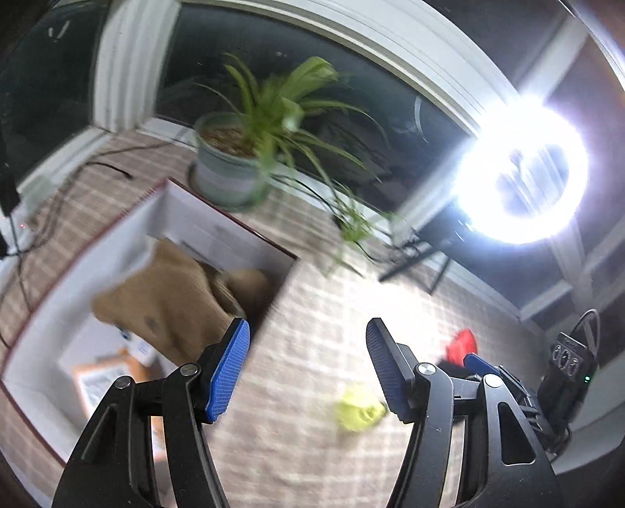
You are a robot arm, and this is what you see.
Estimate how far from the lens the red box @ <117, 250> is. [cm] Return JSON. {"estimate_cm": 20.9}
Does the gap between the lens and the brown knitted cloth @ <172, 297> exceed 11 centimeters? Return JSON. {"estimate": true}
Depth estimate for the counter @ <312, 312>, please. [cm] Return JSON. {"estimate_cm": 34.5}
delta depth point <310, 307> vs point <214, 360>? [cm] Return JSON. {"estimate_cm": 26.9}
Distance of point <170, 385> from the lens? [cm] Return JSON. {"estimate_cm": 6.2}
